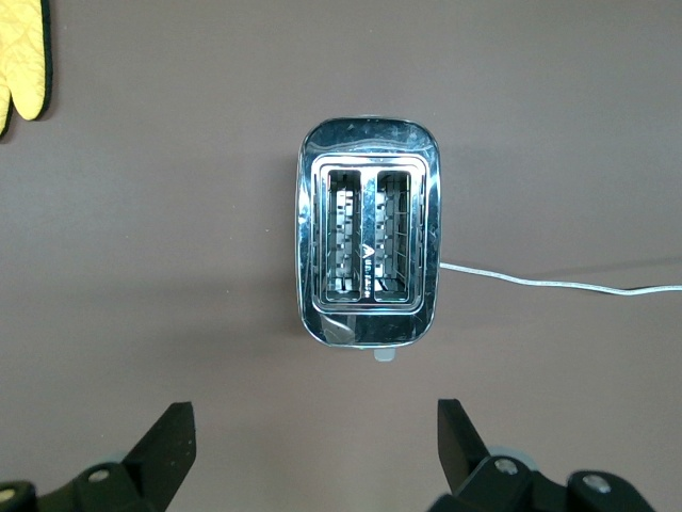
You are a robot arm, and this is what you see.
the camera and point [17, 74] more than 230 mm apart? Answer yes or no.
Yes.
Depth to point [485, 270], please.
62.2 cm.
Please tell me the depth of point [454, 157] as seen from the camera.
60.5 cm.
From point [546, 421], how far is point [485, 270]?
26.5 cm.
